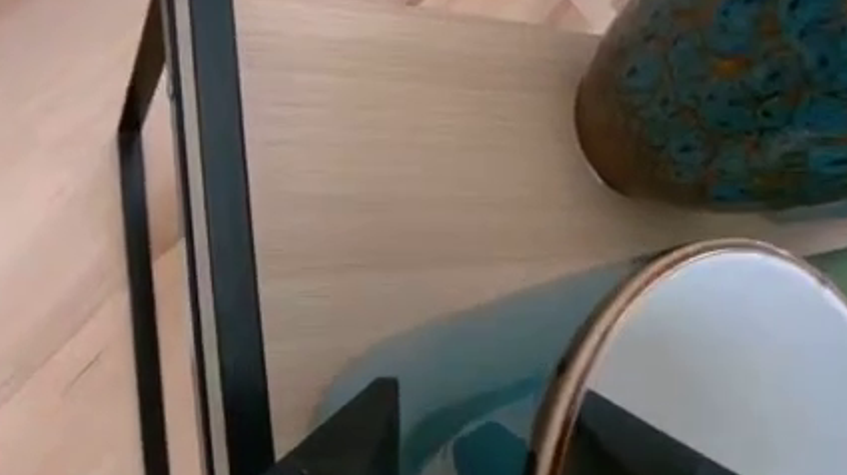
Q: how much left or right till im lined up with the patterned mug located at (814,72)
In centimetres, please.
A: Right by 9.1 cm
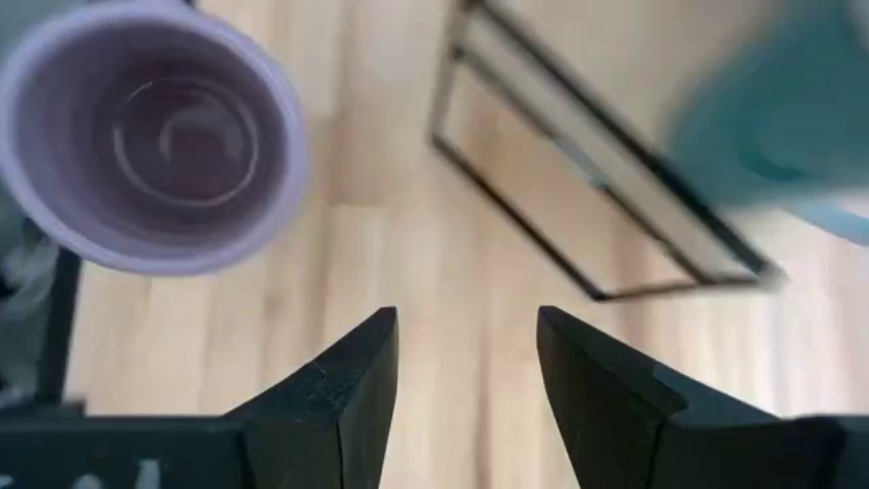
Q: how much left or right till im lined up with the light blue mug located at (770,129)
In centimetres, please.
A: Right by 13.1 cm
